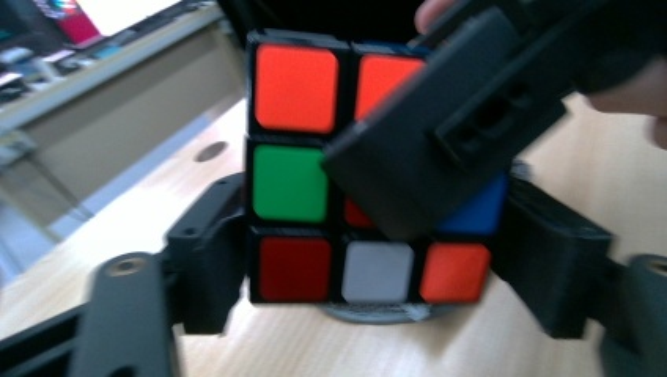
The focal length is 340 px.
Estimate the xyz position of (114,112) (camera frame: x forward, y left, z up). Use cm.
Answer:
(141.6, 91.5, 31.9)

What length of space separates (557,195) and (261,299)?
0.224 meters

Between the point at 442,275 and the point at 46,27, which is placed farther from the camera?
the point at 46,27

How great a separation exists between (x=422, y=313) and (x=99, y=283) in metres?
0.150

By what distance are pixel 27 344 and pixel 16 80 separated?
175.3 centimetres

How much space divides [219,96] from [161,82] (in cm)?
30.3

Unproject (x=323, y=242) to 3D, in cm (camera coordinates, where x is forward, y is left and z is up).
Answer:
(7.7, 0.2, -1.2)

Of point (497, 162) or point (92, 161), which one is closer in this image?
point (497, 162)

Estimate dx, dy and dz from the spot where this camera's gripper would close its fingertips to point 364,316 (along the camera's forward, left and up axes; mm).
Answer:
(91, -9, -74)

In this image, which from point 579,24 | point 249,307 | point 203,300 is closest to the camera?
point 579,24

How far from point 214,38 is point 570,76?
1931 mm

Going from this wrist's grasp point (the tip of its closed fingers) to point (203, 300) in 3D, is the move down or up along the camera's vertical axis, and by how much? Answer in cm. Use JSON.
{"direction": "down", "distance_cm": 2.2}

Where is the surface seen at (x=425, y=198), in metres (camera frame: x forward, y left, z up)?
(0.061, -0.017, -0.002)

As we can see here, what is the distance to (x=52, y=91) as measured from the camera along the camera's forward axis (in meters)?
1.249

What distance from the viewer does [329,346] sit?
0.200 meters

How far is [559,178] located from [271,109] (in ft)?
0.786

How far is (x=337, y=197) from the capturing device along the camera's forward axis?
76 mm

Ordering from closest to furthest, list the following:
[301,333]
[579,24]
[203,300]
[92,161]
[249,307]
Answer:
[579,24] < [203,300] < [301,333] < [249,307] < [92,161]

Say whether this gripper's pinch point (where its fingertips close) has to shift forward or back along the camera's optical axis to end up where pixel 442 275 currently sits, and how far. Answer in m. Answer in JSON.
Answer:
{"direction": "back", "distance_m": 0.031}

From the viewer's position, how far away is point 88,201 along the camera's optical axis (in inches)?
54.67

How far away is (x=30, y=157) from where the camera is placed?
1224 millimetres

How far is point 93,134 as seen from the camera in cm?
137.0

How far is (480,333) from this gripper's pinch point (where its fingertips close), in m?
0.120

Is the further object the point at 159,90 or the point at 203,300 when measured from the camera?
the point at 159,90

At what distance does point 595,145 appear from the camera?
25.0 cm

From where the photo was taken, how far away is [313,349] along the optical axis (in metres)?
0.202

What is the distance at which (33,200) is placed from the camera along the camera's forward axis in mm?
1249
